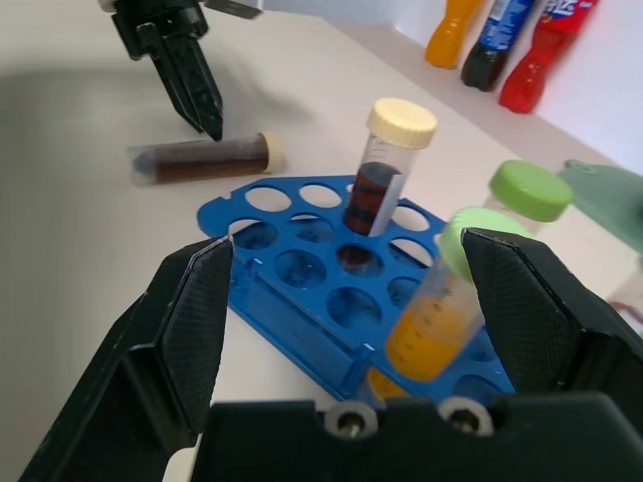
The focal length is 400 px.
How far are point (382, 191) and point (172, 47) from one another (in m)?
0.189

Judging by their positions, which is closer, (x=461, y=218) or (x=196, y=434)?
(x=196, y=434)

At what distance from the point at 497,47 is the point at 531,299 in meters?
0.726

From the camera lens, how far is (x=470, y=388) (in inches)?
7.04

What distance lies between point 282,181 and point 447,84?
541mm

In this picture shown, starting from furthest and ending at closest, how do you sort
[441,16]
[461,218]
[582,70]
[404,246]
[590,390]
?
[441,16] → [582,70] → [404,246] → [461,218] → [590,390]

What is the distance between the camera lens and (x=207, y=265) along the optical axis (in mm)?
81

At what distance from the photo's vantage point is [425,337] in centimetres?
15.6

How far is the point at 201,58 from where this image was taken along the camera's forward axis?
29.4 cm

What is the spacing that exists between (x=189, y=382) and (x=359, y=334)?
122 mm

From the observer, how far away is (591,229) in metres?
0.413

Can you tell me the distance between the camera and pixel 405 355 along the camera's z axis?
0.544 ft

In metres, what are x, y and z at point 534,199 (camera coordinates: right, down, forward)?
(0.091, -0.017, 0.164)

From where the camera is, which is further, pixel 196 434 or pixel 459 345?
pixel 459 345

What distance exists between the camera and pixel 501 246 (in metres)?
0.084

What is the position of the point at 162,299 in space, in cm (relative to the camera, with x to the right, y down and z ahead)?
(-2.6, 1.0, 6.7)

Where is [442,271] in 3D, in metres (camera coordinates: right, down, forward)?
(0.044, 0.011, 0.139)

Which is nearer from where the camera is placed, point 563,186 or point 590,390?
point 590,390

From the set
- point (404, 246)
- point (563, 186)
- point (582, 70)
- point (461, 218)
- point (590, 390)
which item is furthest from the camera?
point (582, 70)

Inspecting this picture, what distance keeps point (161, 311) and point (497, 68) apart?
77.0cm

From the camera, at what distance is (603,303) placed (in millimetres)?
66

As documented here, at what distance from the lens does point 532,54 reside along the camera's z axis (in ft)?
2.037
